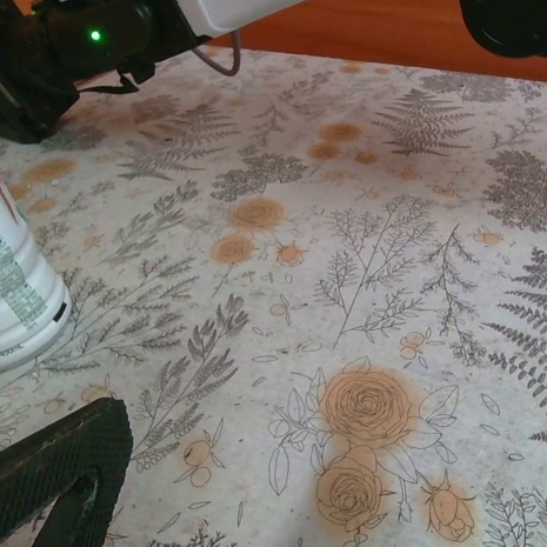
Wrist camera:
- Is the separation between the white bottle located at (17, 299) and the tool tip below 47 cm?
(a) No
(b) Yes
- b
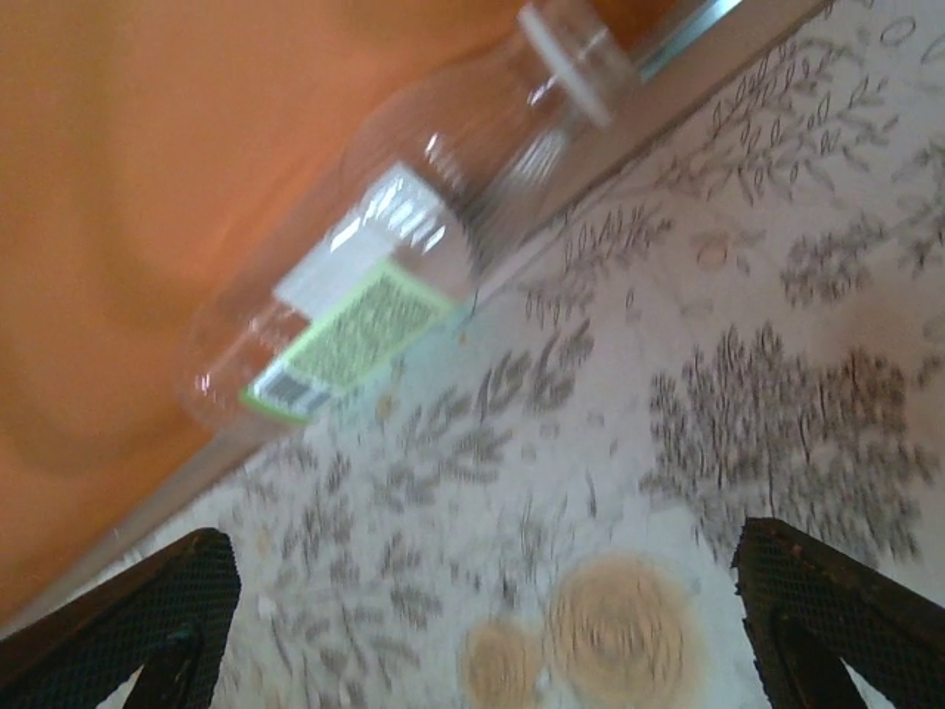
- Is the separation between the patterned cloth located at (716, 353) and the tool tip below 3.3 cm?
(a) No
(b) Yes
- a
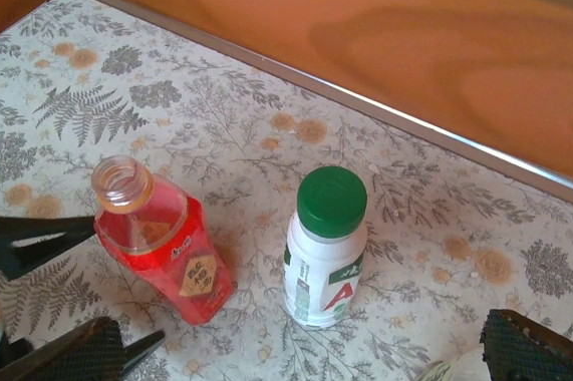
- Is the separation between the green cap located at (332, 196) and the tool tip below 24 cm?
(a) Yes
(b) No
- a
